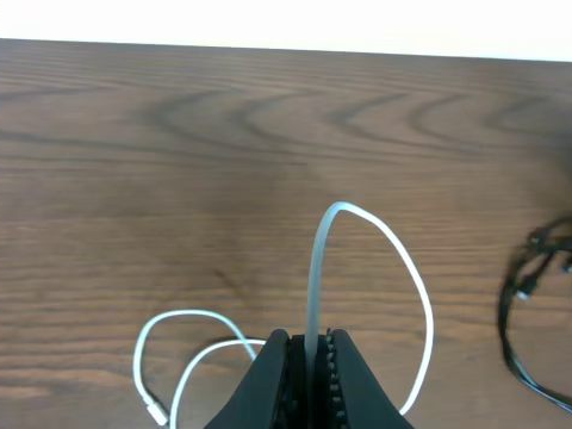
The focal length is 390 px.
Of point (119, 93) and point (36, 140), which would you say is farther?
point (119, 93)

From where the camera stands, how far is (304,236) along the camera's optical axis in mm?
372

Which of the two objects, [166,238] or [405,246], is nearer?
[166,238]

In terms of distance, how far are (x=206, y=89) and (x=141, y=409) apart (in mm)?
311

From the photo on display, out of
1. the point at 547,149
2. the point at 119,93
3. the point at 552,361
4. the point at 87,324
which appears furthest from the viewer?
the point at 547,149

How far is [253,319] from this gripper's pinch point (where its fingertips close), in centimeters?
24.9

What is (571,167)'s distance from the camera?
0.45 meters

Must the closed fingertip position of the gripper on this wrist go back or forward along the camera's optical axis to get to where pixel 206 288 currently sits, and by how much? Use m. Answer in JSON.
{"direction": "forward", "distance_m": 0.246}

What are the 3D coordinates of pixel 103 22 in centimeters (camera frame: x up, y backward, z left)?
(20.3, -41.8, 19.2)

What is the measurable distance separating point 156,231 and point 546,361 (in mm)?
385

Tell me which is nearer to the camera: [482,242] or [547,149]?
[482,242]

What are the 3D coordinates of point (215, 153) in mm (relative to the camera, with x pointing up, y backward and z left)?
(62, -396, 71)

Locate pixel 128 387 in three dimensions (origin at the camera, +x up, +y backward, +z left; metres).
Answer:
(-0.134, -0.305, 0.121)

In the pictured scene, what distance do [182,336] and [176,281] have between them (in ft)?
0.15

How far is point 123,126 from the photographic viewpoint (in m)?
0.40

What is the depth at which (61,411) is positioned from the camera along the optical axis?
29.4 centimetres

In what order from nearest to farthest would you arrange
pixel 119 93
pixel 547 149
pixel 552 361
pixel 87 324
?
pixel 87 324 → pixel 552 361 → pixel 119 93 → pixel 547 149

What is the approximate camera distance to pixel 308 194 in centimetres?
39.0

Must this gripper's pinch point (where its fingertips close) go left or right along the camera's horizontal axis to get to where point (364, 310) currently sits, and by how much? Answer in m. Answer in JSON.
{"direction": "right", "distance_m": 0.066}

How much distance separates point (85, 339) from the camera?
1.033 feet

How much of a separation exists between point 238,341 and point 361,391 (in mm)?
279

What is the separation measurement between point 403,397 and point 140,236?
0.27 meters

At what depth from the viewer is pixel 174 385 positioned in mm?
309

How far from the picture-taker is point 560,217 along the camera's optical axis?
0.42 m

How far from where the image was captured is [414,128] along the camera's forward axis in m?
0.44

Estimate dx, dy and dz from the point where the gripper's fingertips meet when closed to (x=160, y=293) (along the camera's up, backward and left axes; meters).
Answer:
(-0.034, -0.240, 0.111)

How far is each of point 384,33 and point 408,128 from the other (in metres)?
0.12
